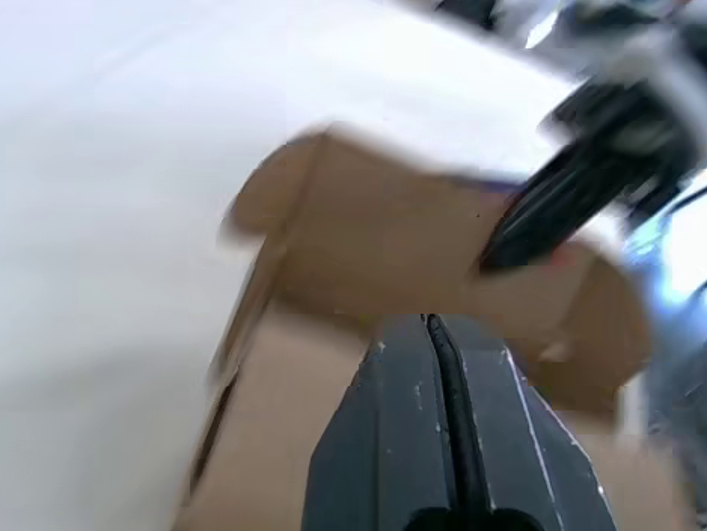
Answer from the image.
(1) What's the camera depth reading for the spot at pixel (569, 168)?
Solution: Roughly 259 mm.
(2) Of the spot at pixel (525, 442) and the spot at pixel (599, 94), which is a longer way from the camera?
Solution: The spot at pixel (599, 94).
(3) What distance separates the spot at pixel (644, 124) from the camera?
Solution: Roughly 240 mm.
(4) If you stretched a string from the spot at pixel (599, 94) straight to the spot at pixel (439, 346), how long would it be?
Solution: Roughly 214 mm.
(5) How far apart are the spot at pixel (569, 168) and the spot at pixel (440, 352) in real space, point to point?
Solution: Roughly 208 mm.
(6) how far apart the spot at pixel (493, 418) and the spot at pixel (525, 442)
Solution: Roughly 4 mm.
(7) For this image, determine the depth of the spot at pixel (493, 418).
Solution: Roughly 63 mm.
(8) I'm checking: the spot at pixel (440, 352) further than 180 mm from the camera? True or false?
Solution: False.
